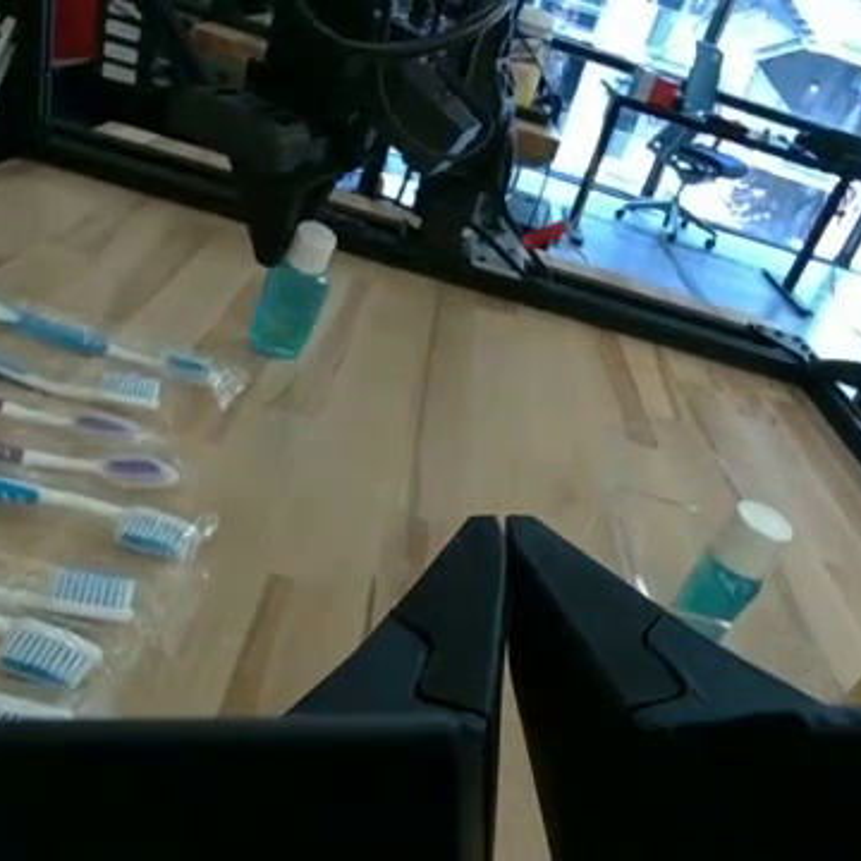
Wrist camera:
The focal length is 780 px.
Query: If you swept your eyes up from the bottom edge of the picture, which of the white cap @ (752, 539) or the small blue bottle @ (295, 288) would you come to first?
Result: the white cap
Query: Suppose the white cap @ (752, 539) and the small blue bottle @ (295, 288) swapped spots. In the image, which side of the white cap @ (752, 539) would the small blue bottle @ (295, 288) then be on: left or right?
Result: right
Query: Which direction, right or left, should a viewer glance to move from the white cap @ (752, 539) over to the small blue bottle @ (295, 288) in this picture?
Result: left
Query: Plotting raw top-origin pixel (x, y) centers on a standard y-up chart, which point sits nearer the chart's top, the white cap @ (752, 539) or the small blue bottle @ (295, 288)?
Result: the white cap
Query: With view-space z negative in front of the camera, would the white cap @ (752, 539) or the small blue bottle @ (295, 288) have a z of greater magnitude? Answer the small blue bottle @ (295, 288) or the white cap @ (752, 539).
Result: the small blue bottle
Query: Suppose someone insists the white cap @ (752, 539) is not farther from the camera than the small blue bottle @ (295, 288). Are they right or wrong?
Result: right
